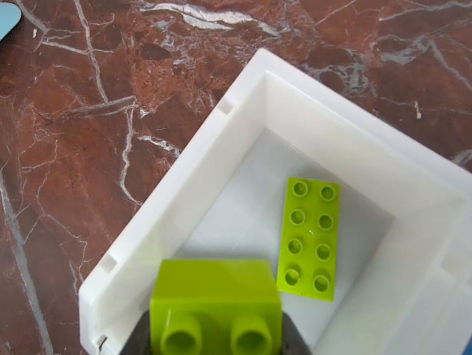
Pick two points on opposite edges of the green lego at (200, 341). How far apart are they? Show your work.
Actual size ~ 3.1 cm
Edge pixels: (150, 341), (281, 341)
Size in pixels = 281 - 150 = 131 px
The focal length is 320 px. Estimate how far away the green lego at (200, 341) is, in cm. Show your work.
Distance from the camera = focal length * actual size / size in pixels = 320 * 3.1 / 131 = 7.6 cm
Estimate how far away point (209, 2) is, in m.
0.273
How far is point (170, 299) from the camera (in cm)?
7.7
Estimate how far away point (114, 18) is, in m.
0.285
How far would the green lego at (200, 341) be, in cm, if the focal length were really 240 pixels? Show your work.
Distance from the camera = focal length * actual size / size in pixels = 240 * 3.1 / 131 = 5.7 cm
